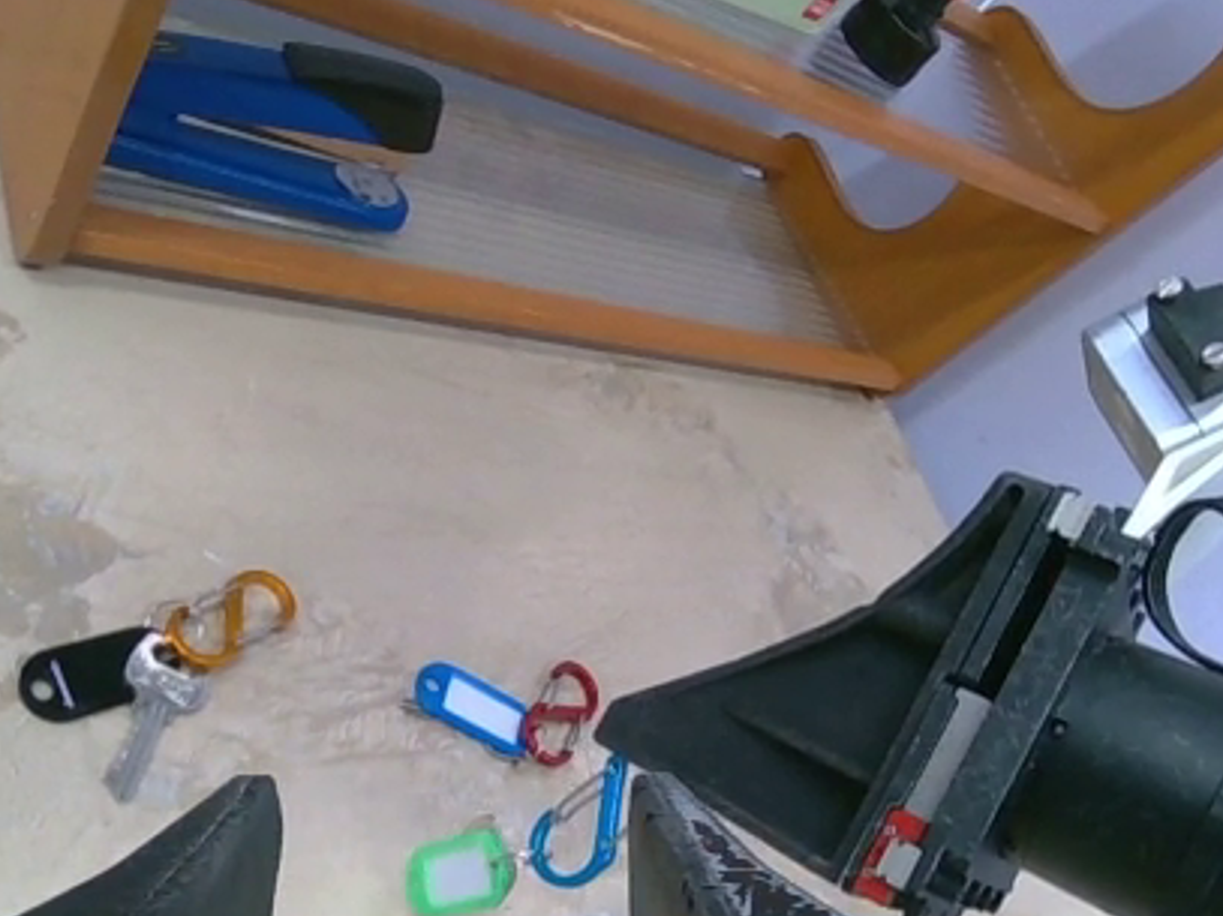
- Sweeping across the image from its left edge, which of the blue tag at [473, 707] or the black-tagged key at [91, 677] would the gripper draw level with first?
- the black-tagged key
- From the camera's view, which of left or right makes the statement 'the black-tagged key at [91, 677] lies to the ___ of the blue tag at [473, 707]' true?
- left
